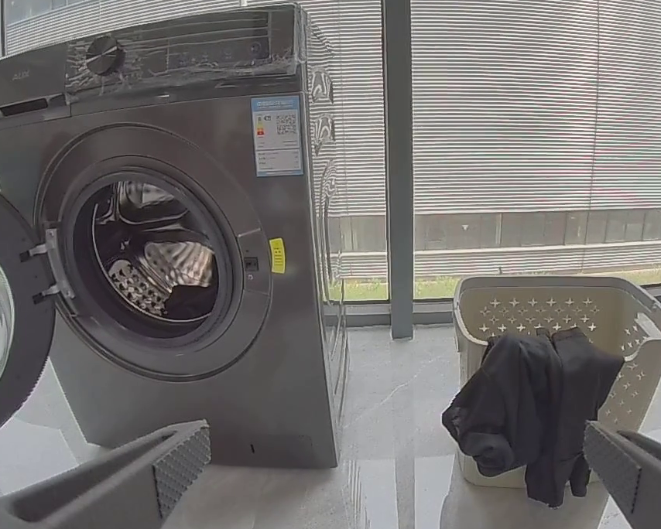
Now determine: point [29, 375] or point [494, 257], which is farther from the camera? point [494, 257]
Depth reading at point [508, 431]? I need it in centimeters. ~53.0 centimeters
Which of point [539, 214] and point [568, 397] is at the front, depth-wise? point [568, 397]
Which one is more distant from the lens: point [361, 360] or point [492, 518]? point [361, 360]
Between point [492, 518] and point [494, 257], what's the distance? I need it in centimeters. ~83.3 centimeters
